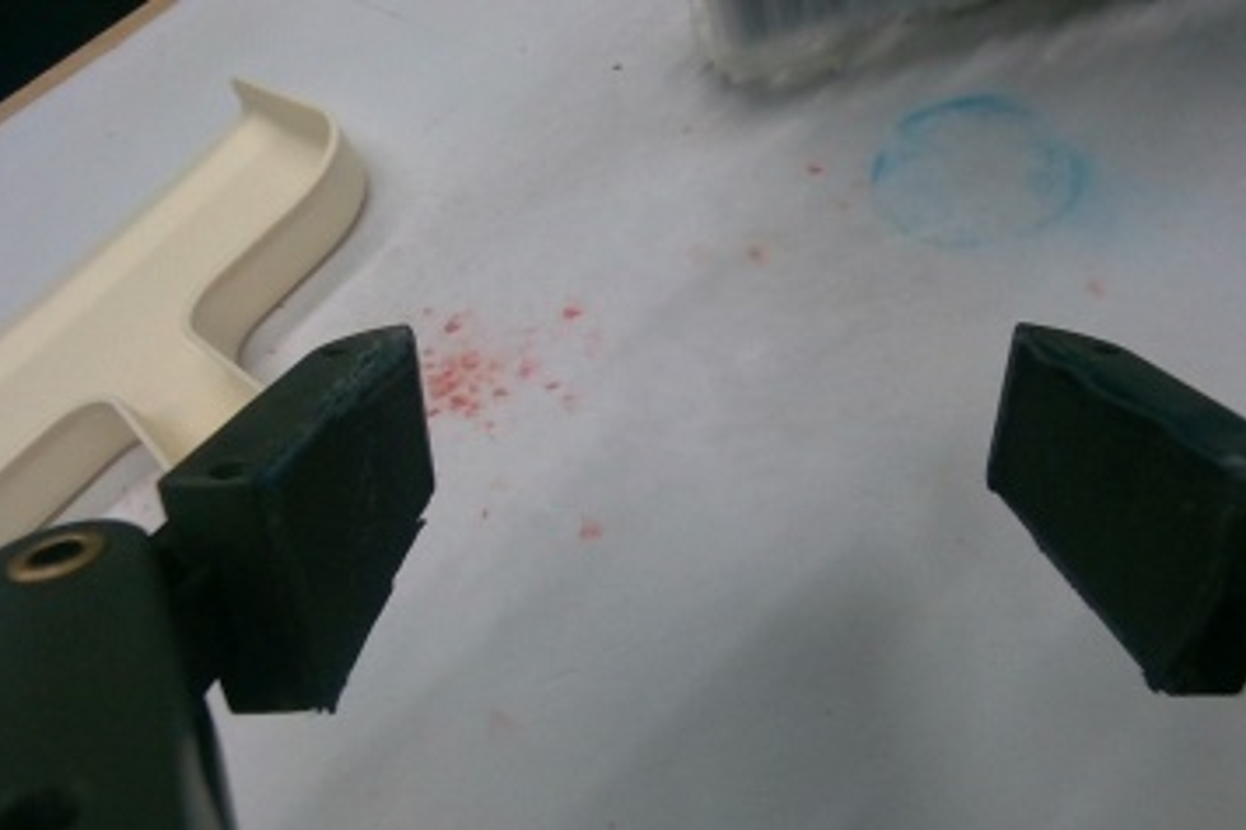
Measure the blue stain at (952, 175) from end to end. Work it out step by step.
Real span ≈ 4.4 cm
Edges: (873, 193), (1071, 149)
Span in pixels = sqrt((1071 - 873)^2 + (193 - 149)^2) = 203 px
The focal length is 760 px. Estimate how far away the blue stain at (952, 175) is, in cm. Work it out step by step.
Depth = focal length * real span / span in pixels = 760 * 4.4 / 203 = 16.5 cm
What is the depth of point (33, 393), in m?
0.225
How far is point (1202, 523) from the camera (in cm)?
6.8
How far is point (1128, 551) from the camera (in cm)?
7.7
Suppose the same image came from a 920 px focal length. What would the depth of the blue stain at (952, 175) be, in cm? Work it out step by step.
Depth = focal length * real span / span in pixels = 920 * 4.4 / 203 = 19.9 cm
